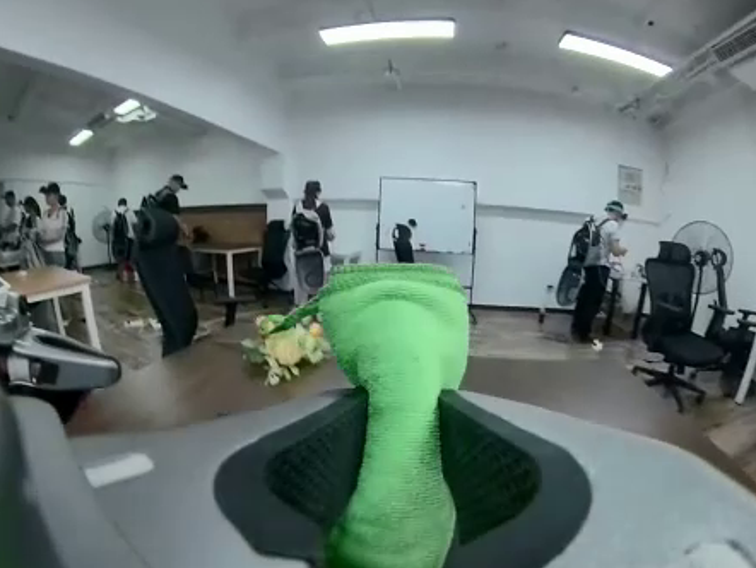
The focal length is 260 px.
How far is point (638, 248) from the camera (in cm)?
299.7
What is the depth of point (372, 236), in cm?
359.5
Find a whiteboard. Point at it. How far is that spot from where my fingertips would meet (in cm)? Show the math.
Where the fingertips would meet: at (390, 385), depth ≈ 10.7 cm
Whiteboard: at (442, 206), depth ≈ 307.6 cm
Forward = object depth − fingertip depth = 307.6 − 10.7 = 296.9 cm
Right of the fingertips ≈ 44.1 cm
Down from the fingertips ≈ -75.7 cm
Total distance = √(forward² + right² + down²) = √(296.9² + 44.1² + (-75.7)²) = 309.6 cm
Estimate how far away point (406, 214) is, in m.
3.13
